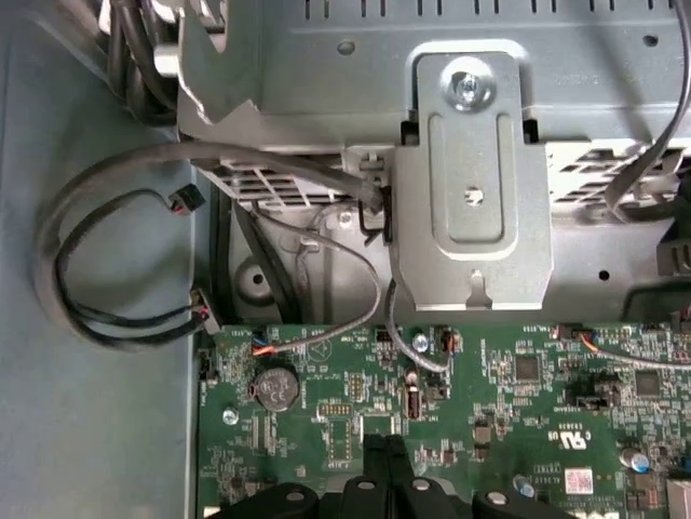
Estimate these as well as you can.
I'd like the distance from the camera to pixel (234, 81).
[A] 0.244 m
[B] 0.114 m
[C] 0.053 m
B
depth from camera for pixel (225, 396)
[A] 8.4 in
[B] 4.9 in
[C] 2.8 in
A
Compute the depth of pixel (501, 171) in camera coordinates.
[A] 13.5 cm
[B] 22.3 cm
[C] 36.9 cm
A
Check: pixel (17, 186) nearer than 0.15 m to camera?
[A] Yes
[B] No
A
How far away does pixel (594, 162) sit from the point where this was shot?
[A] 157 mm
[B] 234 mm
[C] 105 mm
A
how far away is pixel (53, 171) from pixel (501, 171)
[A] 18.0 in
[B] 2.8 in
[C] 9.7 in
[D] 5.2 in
D
